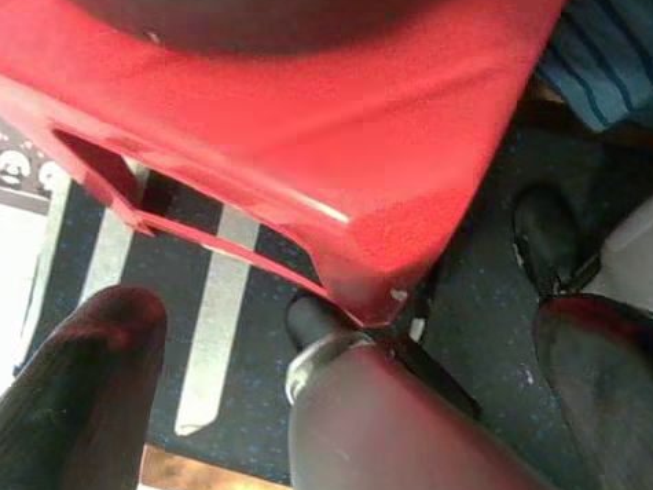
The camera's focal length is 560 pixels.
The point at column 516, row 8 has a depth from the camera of 22.6 centimetres.
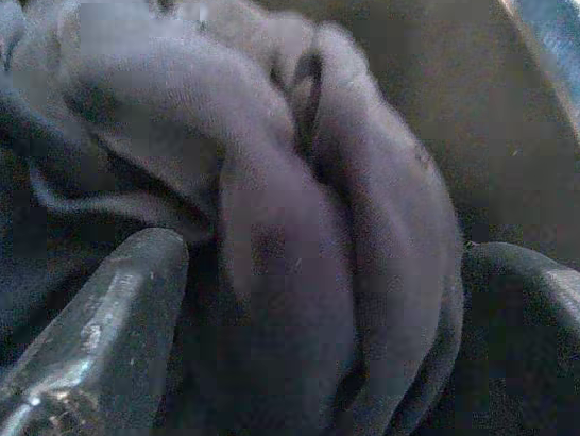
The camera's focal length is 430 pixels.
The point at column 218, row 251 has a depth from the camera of 9.8 centimetres.
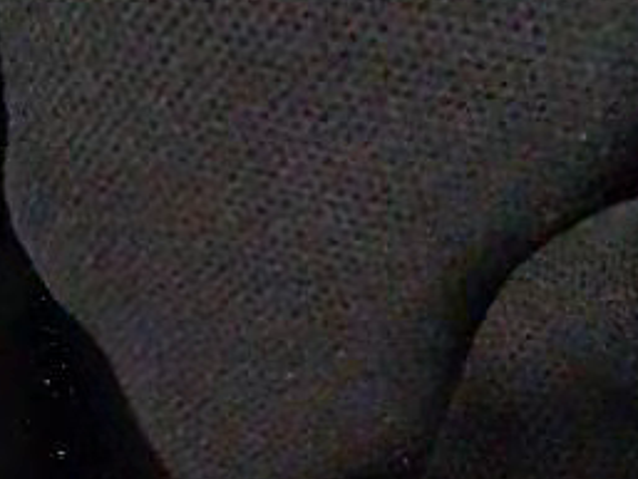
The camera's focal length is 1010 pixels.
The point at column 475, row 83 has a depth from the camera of 7.0 centimetres.
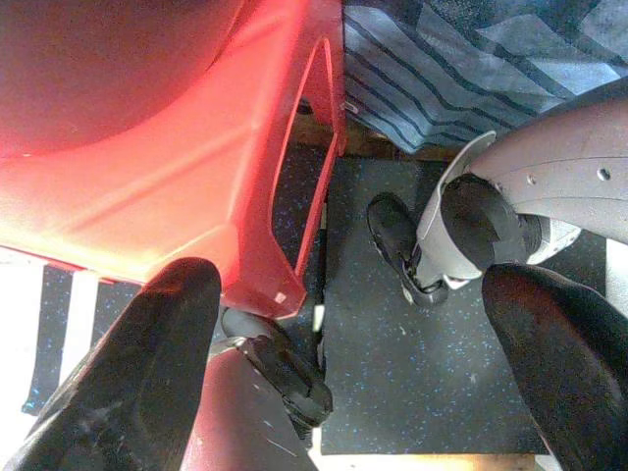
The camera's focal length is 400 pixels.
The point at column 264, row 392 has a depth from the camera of 24.1 centimetres.
